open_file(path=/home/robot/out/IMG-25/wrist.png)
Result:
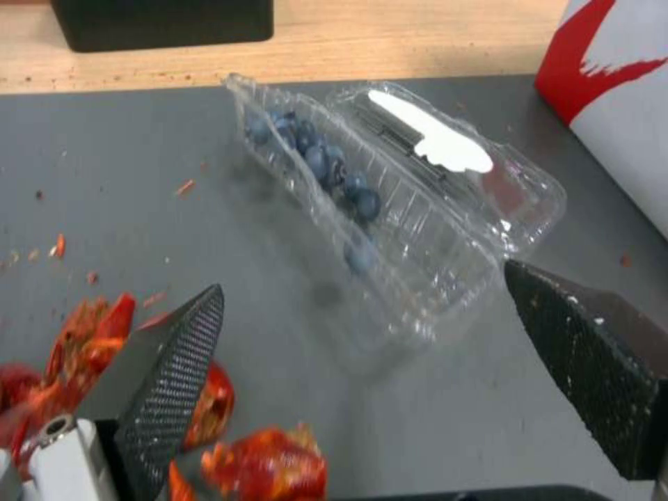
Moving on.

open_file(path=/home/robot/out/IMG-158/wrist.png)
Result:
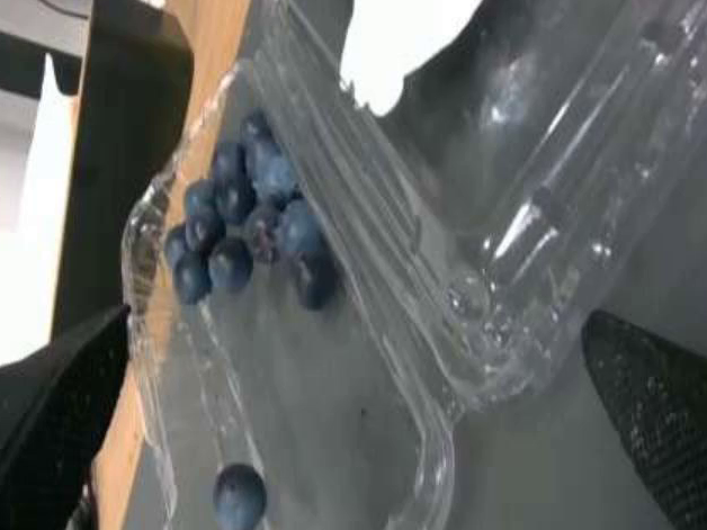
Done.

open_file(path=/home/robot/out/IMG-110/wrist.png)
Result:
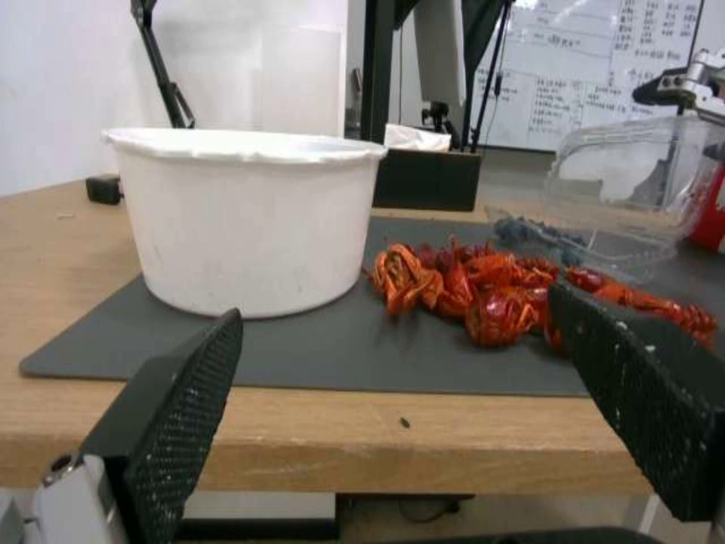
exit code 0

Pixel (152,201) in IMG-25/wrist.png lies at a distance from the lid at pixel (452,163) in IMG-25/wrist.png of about 24cm.
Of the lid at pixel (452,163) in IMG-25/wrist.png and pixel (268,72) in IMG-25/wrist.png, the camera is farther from pixel (268,72) in IMG-25/wrist.png.
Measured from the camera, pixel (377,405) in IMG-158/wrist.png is 19cm away.
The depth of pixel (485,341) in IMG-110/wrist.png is 25cm.
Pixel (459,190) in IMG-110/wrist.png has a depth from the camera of 66cm.
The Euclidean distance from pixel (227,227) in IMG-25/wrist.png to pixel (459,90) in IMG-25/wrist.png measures 28cm.
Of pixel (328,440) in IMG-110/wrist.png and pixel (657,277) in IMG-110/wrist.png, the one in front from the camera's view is pixel (328,440) in IMG-110/wrist.png.
